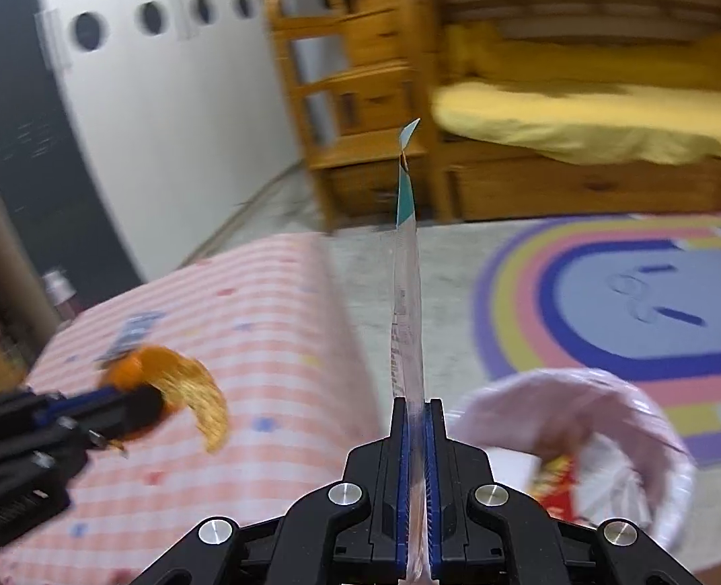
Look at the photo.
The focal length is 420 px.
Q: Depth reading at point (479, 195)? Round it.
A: roughly 1.3 metres
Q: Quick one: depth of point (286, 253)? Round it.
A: roughly 0.5 metres
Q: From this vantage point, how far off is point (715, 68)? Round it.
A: roughly 1.3 metres
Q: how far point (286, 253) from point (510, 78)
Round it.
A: roughly 1.8 metres
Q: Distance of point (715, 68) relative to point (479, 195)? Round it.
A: roughly 1.7 metres
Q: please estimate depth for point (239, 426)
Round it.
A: roughly 0.3 metres
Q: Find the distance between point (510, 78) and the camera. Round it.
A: roughly 1.7 metres
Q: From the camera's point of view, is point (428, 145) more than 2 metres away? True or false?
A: false
